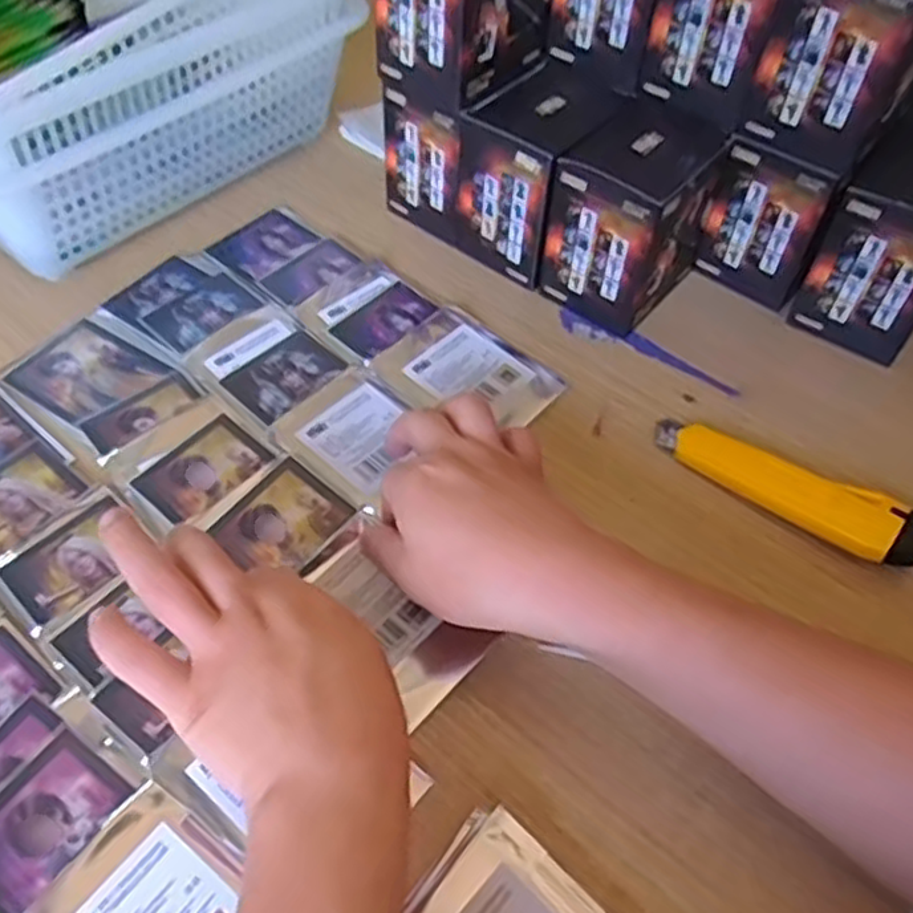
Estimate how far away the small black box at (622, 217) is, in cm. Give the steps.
Opposite edges: (657, 100), (593, 321)
Real size: about 15.2 cm
Apparent size = sqrt((657 - 593)^2 + (321 - 100)^2) = 230 px
Focal length: about 820 px
Depth = focal length * real size / apparent size = 820 * 15.2 / 230 = 54.2 cm
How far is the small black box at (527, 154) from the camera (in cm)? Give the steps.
Opposite edges: (567, 66), (474, 259)
Real size: about 14.9 cm
Apparent size = sqrt((567 - 474)^2 + (259 - 66)^2) = 214 px
Depth = focal length * real size / apparent size = 820 * 14.9 / 214 = 57.1 cm
